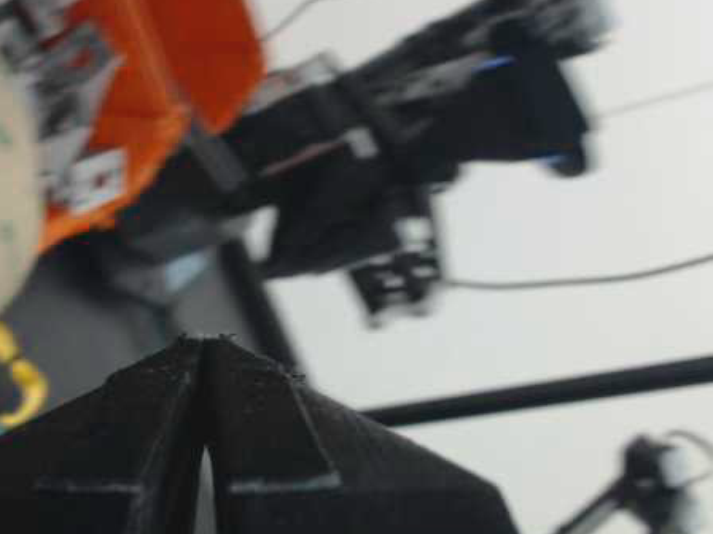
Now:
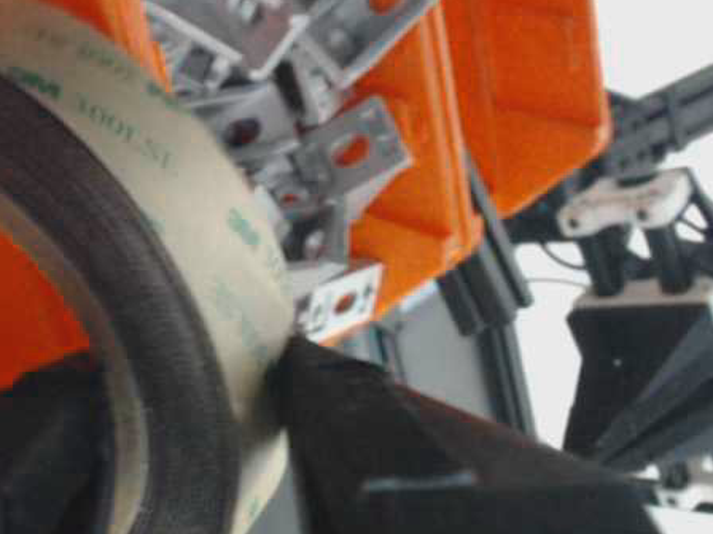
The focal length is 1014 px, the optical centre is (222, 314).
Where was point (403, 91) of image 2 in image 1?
[106, 13]
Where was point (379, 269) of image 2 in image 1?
[124, 153]
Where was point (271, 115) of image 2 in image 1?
[19, 39]
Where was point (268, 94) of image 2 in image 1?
[12, 25]
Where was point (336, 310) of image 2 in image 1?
[96, 185]
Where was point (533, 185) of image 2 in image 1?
[226, 101]
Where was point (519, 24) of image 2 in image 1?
out of view
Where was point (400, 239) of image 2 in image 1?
[128, 125]
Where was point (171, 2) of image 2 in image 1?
out of view
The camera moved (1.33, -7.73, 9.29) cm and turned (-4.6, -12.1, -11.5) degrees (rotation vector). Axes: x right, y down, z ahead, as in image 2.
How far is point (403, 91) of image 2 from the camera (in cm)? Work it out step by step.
Match in image 1: (106, 13)
Lens distortion: small
Without the rotation = (106, 13) rotated by (4.6, 12.1, 11.5) degrees = (392, -75)
Parallax in y = -75 - 91 = -166 px
Pixels from centre = -75 - 314 = -389 px
Depth = (focal length · move down - pixels from centre · move ahead) / parallax = (1014 · (-7.73) - (-389) · 9.29) / (-166) = (-7838.22 - (-3613.81)) / (-166) = -4224.41 / (-166) = 25.4 cm
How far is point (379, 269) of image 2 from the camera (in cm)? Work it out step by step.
Match in image 1: (124, 153)
Lens distortion: small
Without the rotation = (124, 153) rotated by (4.6, 12.1, 11.5) degrees = (381, 72)
Parallax in y = 72 - 269 = -197 px
Pixels from centre = 72 - 314 = -242 px
Depth = (focal length · move down - pixels from centre · move ahead) / parallax = (1014 · (-7.73) - (-242) · 9.29) / (-197) = (-7838.22 - (-2248.18)) / (-197) = -5590.04 / (-197) = 28.4 cm
